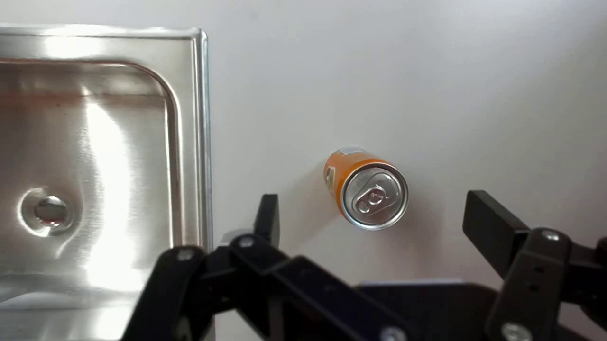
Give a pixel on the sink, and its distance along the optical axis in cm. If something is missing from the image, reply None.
(186, 157), 34.6 cm
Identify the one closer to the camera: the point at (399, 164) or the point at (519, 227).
point at (519, 227)
